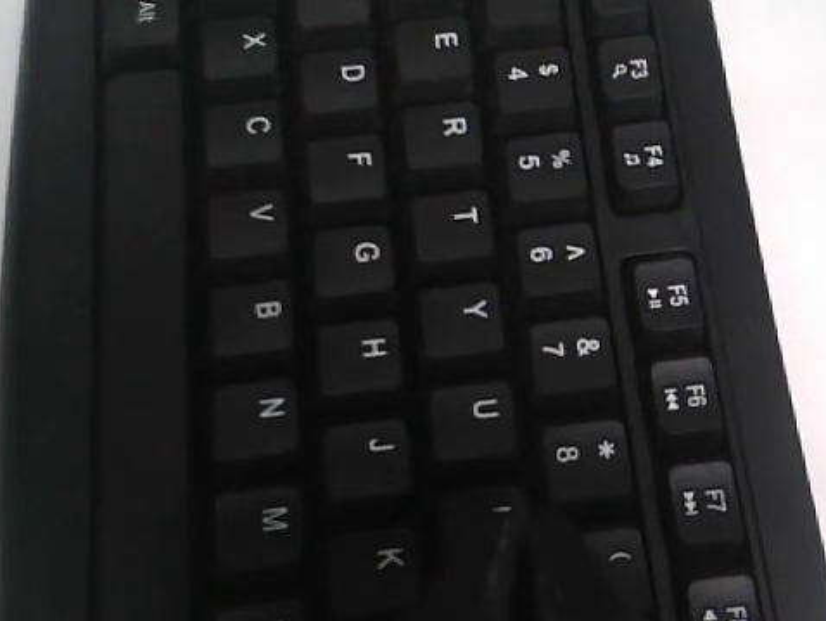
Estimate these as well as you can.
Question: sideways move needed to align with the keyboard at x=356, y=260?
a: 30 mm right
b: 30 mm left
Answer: b: 30 mm left

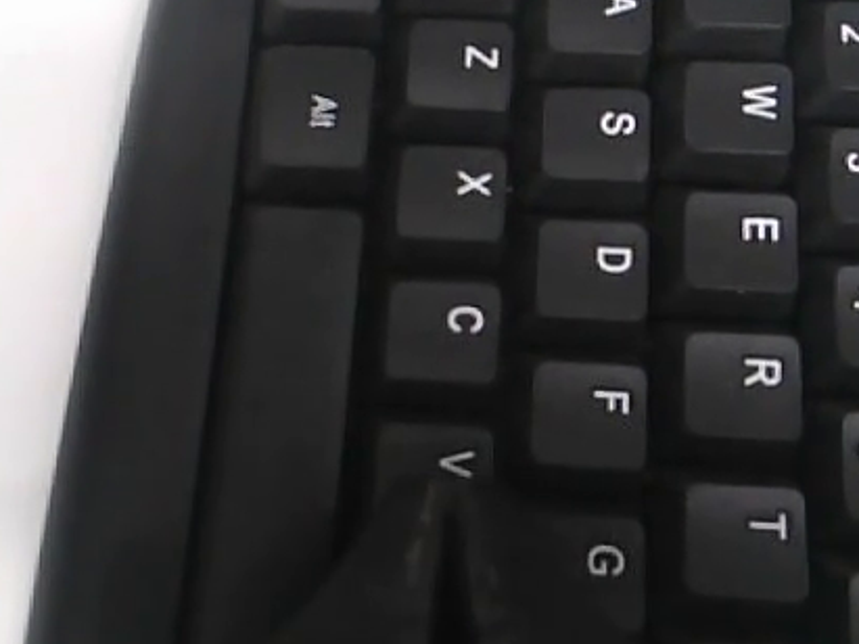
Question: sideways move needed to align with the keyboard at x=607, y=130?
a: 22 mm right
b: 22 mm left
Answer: a: 22 mm right

